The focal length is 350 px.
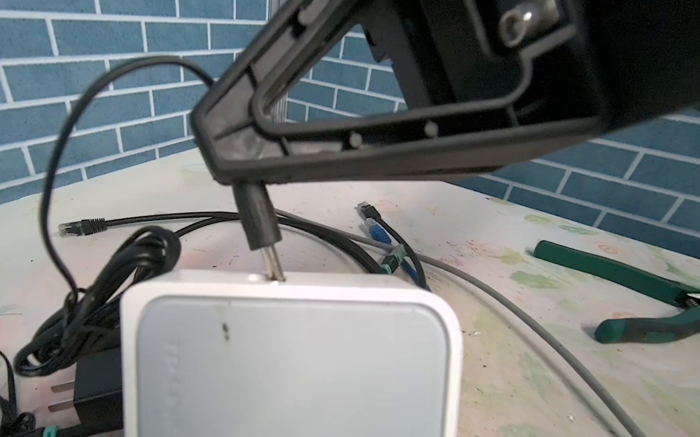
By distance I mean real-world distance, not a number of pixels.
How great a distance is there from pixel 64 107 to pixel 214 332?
503 mm

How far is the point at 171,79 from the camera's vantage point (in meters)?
0.536

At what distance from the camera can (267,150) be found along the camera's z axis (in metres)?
0.077

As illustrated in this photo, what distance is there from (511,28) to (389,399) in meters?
0.074

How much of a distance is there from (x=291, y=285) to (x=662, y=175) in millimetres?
655

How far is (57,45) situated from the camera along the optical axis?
38.2cm

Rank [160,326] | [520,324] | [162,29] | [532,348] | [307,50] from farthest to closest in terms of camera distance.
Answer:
[162,29], [520,324], [532,348], [307,50], [160,326]

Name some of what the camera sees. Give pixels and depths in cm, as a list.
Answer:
- black barrel plug (258, 220): 7.9 cm
- white switch (292, 400): 6.6 cm

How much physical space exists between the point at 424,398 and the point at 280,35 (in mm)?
77

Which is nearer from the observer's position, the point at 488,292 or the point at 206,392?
the point at 206,392

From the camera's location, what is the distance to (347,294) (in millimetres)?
70

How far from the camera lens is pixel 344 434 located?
6.7cm

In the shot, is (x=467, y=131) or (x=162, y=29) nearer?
(x=467, y=131)

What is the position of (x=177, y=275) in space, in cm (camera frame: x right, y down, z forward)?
(-3.8, 1.1, 6.9)

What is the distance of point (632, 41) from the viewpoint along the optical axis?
0.251ft

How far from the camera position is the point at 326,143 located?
0.260 ft

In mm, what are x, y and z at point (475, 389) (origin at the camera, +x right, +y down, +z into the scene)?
(88, 116, 261)

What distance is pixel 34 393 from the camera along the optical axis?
17.3cm
